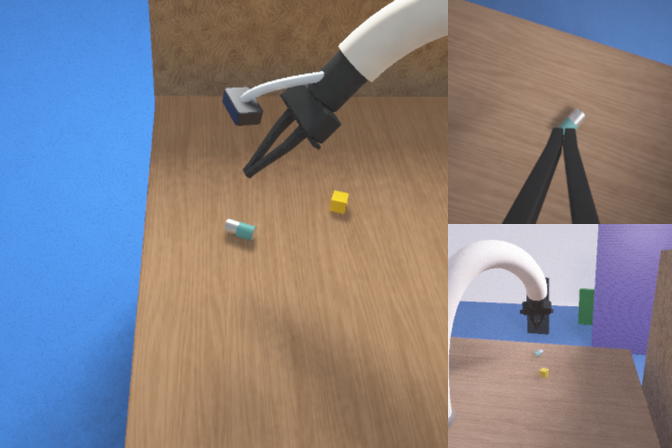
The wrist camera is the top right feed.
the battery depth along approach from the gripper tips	90 mm
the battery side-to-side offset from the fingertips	2 mm to the right
